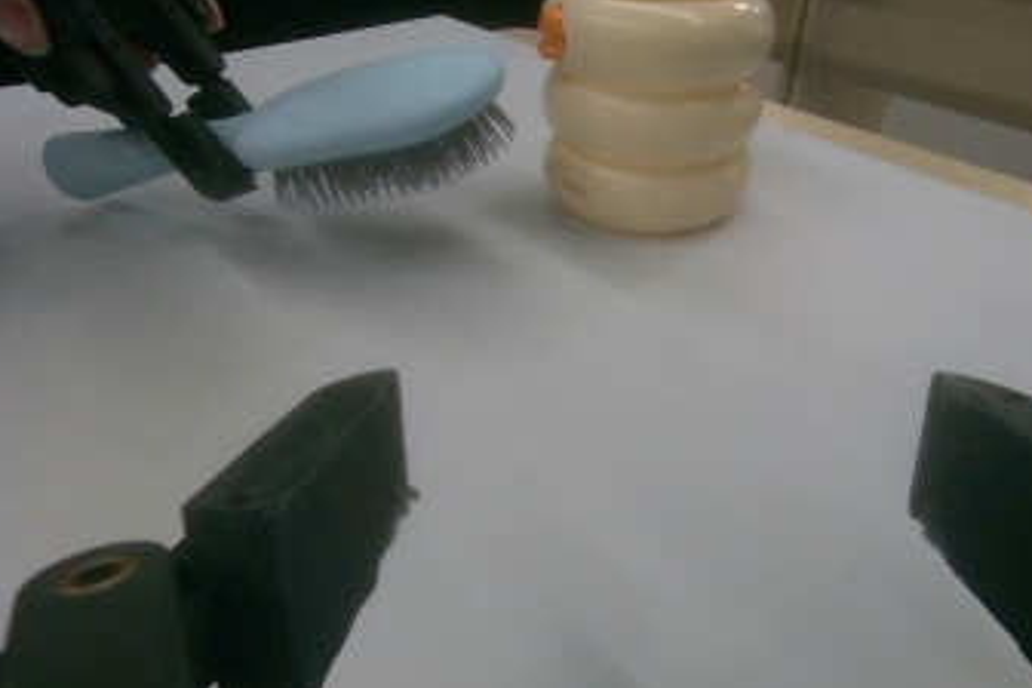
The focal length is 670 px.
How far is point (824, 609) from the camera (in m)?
0.174
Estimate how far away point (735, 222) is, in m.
0.334
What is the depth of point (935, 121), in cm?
174.3
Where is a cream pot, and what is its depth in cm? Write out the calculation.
Position in the image: (649, 121)
Edges: (548, 115), (760, 115)
Size in pixels = 760 - 548 = 212 px
Real size ≈ 9.6 cm
Depth = focal length · real size / size in pixels = 670 · 9.6 / 212 = 30.3 cm
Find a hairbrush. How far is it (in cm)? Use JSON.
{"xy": [363, 109], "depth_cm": 25.3}
